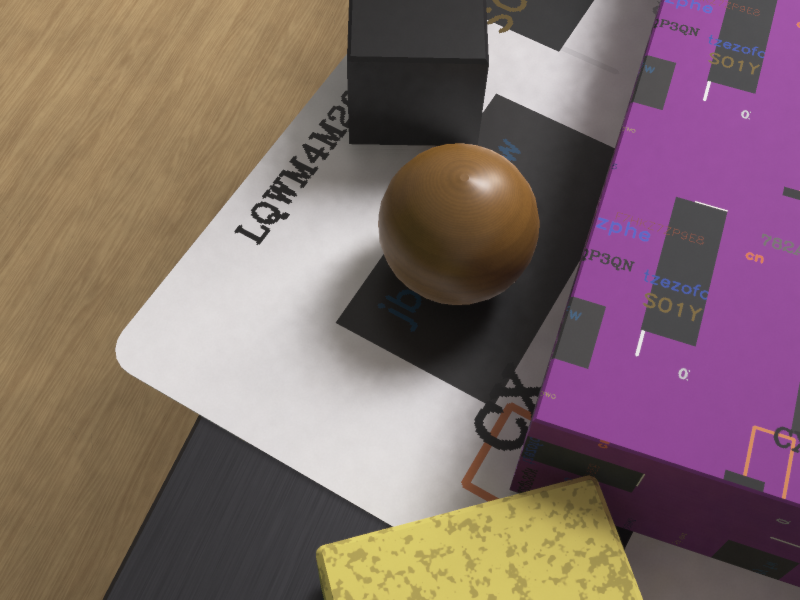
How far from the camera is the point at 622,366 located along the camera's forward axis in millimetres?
319

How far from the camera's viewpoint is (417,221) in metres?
0.357

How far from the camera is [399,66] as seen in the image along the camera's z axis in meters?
0.390

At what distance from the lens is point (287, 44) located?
130.9cm

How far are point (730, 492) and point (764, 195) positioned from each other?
0.333ft

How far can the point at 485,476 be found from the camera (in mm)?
366

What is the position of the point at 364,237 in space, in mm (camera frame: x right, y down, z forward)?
(-14, -24, 411)

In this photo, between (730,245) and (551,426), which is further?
(730,245)

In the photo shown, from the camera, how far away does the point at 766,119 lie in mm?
365

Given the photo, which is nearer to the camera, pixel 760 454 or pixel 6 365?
pixel 760 454

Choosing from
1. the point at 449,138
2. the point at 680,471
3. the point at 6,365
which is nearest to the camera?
the point at 680,471

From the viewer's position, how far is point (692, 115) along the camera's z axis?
14.38 inches

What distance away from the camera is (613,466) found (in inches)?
12.52

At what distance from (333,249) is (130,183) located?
33.47 inches

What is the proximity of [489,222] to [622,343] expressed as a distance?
62mm

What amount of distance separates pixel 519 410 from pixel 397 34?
0.468 feet

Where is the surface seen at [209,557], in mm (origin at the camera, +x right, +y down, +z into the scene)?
(-62, 84, 351)
